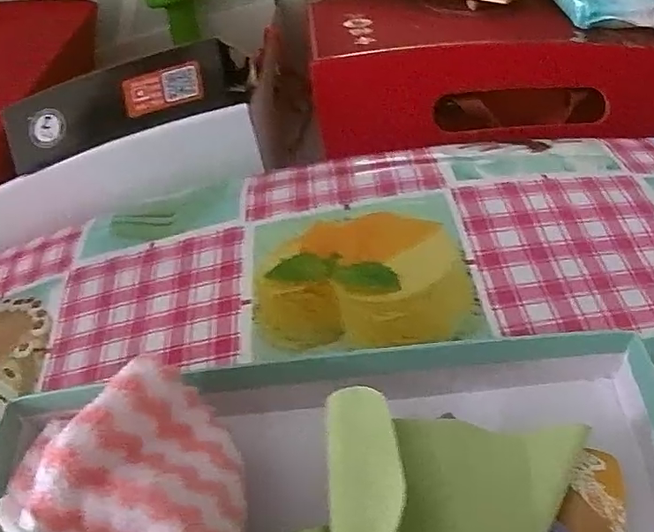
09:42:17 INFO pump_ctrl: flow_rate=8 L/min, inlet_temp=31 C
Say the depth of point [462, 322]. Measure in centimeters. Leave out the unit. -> 25.1
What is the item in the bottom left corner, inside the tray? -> A striped fuzzy cloth
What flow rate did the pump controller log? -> The logged flow rate was 8 L/min.
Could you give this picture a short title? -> Open Box on a Checked Tablecloth
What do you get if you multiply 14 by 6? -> 84
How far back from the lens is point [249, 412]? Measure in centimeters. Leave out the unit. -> 22.1
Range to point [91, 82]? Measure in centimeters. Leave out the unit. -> 37.3
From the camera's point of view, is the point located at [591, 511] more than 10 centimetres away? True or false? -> true
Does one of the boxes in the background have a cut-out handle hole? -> Yes, it does
